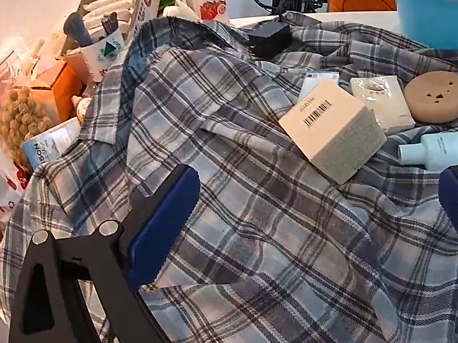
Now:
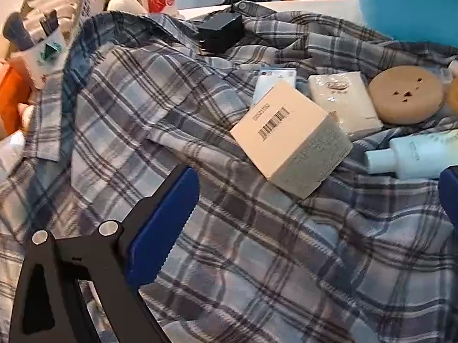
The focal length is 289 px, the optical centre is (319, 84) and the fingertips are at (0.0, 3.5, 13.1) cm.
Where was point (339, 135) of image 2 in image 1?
[374, 128]
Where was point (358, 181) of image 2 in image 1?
[390, 171]
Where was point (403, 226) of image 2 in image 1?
[428, 208]
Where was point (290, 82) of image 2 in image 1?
[333, 82]
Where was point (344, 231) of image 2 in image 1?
[375, 214]
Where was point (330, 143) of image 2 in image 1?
[365, 133]
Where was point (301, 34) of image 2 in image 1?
[344, 42]
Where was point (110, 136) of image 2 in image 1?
[166, 124]
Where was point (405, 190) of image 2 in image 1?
[432, 179]
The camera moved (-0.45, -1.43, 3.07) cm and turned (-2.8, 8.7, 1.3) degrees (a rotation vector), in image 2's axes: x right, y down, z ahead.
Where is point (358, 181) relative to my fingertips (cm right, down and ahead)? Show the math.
Same point in image 1: (390, 171)
Lens distortion: small
With the camera's turn undone = (390, 171) rotated by (2.8, -8.7, -1.3) degrees = (346, 153)
Parallax in y = 153 - 181 = -28 px
Pixels from centre = 153 - 84 = 69 px
Depth = (focal length * move down - pixels from centre * move ahead) / parallax = (289 * (-1.43) - 69 * 3.07) / (-28) = (-413.27 - 211.83) / (-28) = -625.1 / (-28) = 22.3 cm
Right of the camera ≈ 3.2 cm
Down from the camera ≈ 7.9 cm
Offset = (right, down, depth) - fingertips = (3.2, 7.9, 22.3) - (0.0, 3.5, 13.1) = (3.2, 4.4, 9.2) cm
Between the fingers? no
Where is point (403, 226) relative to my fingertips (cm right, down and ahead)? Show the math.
Same point in image 1: (428, 208)
Lens distortion: large, but it mostly cancels out here
With the camera's turn undone = (428, 208) rotated by (2.8, -8.7, -1.3) degrees = (381, 185)
Parallax in y = 185 - 226 = -41 px
Pixels from centre = 185 - 84 = 101 px
Depth = (focal length * move down - pixels from centre * move ahead) / parallax = (289 * (-1.43) - 101 * 3.07) / (-41) = (-413.27 - 310.07) / (-41) = -723.34 / (-41) = 17.6 cm
Right of the camera ≈ 5.8 cm
Down from the camera ≈ 9.8 cm
Offset = (right, down, depth) - fingertips = (5.8, 9.8, 17.6) - (0.0, 3.5, 13.1) = (5.8, 6.3, 4.5) cm
Between the fingers? no
